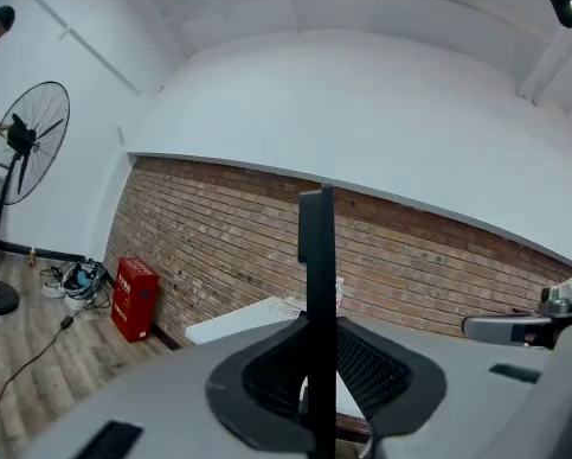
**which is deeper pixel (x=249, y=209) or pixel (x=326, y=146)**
pixel (x=249, y=209)

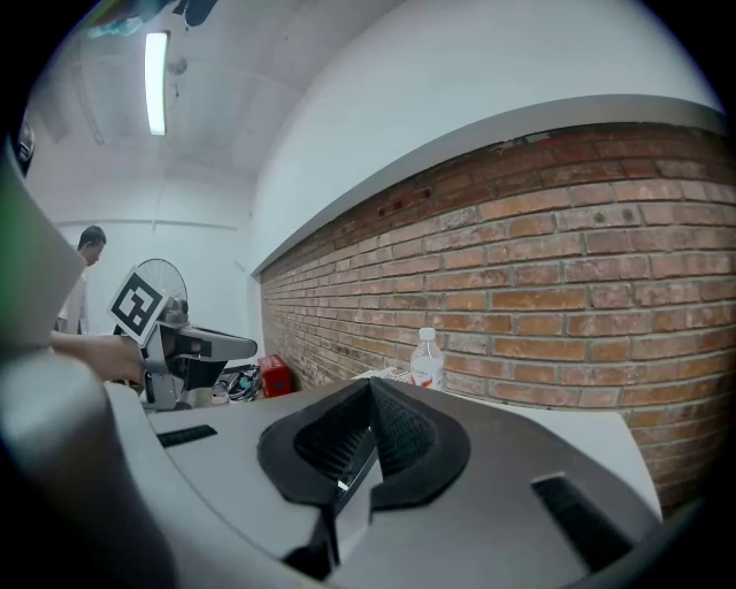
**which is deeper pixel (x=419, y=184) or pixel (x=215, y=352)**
pixel (x=419, y=184)

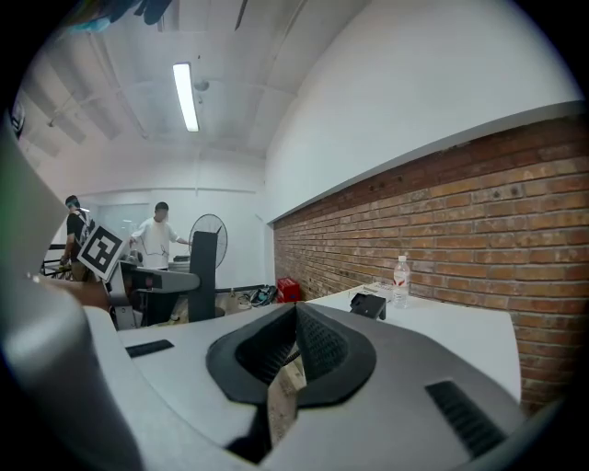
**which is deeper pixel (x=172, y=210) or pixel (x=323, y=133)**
pixel (x=172, y=210)

